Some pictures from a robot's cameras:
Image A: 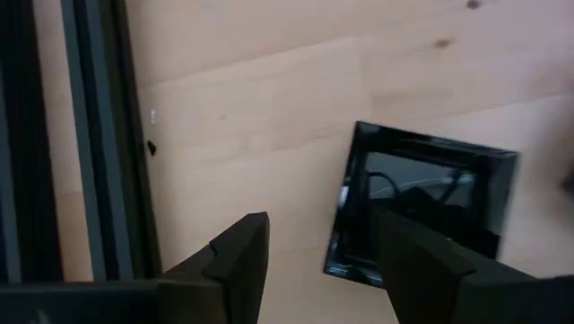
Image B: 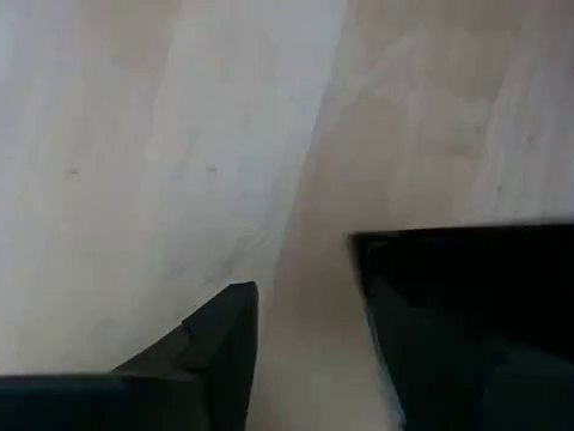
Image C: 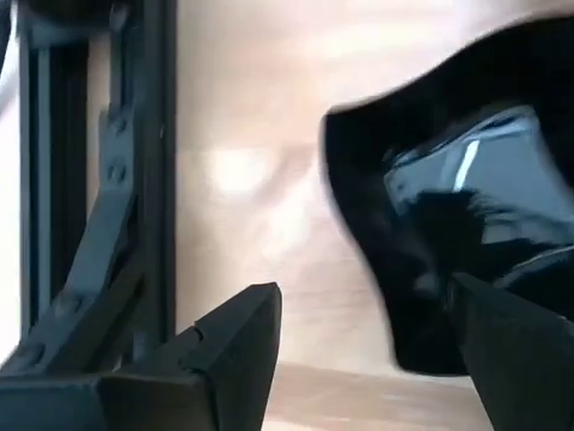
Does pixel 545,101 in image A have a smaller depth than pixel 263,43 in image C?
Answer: yes
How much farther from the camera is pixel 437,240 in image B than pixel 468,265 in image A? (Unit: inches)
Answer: 1.7
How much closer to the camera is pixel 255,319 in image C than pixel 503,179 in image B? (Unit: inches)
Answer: 1.1
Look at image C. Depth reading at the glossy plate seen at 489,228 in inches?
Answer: 5.2
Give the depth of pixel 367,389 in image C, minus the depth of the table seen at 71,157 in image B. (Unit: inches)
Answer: 1.9
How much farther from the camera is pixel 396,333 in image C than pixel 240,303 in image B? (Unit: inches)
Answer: 2.7
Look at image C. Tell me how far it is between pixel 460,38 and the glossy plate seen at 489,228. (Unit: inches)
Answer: 3.0
